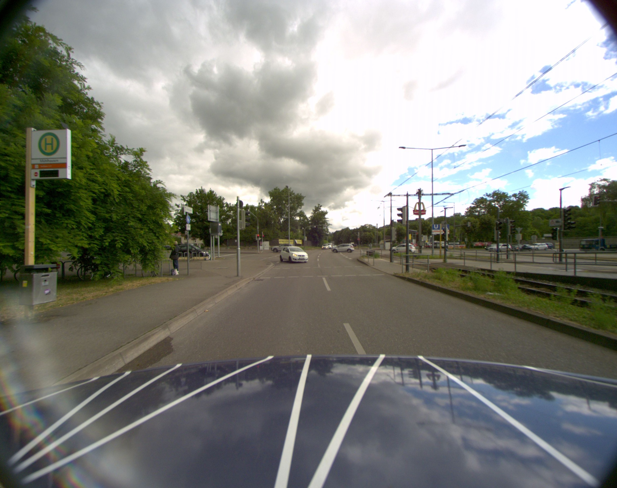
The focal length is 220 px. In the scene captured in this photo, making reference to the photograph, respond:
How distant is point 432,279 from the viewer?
8.79 metres

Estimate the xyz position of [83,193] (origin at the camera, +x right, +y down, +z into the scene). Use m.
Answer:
(-6.04, -1.40, 5.79)

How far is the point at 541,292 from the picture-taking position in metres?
7.55

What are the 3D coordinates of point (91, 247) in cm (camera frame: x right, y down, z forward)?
(-678, 4, 671)

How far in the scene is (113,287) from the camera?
23.0ft

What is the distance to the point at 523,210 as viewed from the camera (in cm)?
5600

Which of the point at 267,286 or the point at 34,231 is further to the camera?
the point at 267,286

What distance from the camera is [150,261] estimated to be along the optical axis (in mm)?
8674

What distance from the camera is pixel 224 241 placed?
50799 mm

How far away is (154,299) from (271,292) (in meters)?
3.50

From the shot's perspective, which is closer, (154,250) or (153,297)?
(153,297)

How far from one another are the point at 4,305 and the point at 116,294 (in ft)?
7.17

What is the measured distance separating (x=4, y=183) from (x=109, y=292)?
3.58 metres

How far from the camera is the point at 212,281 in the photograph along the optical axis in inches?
383

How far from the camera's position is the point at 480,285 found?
608 cm

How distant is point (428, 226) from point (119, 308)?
73.2m

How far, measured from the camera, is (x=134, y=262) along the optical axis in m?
8.14

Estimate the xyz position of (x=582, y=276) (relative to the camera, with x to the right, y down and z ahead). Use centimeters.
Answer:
(1233, 133, 979)

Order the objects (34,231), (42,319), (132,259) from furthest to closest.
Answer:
(132,259), (34,231), (42,319)

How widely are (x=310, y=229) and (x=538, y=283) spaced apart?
5696 cm

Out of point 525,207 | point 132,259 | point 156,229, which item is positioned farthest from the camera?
point 525,207

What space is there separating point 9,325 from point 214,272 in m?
9.04
